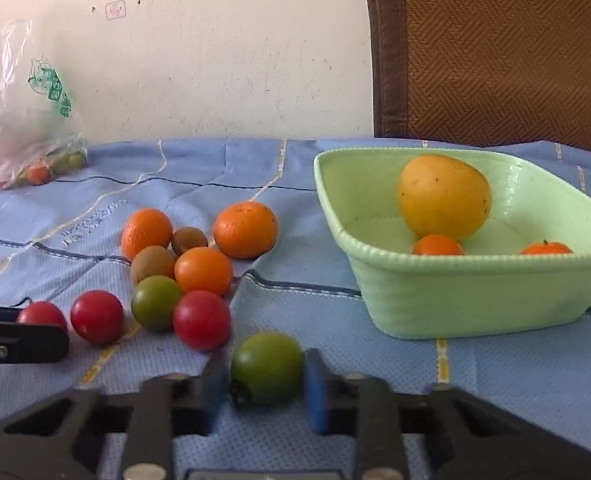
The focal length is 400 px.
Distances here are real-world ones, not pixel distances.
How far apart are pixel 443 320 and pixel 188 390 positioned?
0.120 m

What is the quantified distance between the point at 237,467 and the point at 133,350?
0.282ft

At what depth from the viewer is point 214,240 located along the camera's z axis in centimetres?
28.2

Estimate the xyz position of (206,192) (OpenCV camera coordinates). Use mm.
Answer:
(-85, -46, 378)

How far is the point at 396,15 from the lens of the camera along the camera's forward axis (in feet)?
1.137

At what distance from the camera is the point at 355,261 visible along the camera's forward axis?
0.168 m

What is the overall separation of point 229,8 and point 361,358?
40.7 cm

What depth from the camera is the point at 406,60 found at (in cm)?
36.9

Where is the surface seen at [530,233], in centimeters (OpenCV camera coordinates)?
(17.4, -0.7, 26.1)

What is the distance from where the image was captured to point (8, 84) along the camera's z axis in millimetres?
444

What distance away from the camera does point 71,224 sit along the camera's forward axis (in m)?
0.327

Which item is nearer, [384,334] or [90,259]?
[384,334]

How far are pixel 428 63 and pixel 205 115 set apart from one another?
0.272m

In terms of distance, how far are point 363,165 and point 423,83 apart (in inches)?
6.04

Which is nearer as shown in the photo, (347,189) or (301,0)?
(347,189)

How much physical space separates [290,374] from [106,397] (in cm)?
7.2

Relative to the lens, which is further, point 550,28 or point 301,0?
point 301,0

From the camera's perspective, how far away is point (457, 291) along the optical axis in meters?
0.155

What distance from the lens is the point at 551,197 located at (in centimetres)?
24.3

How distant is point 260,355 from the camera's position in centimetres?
13.8

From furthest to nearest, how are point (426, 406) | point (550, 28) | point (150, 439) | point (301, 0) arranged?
point (301, 0), point (550, 28), point (426, 406), point (150, 439)

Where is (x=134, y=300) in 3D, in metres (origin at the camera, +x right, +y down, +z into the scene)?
(-0.081, 0.030, 0.191)

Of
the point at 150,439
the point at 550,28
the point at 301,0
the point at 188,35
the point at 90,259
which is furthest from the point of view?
the point at 188,35
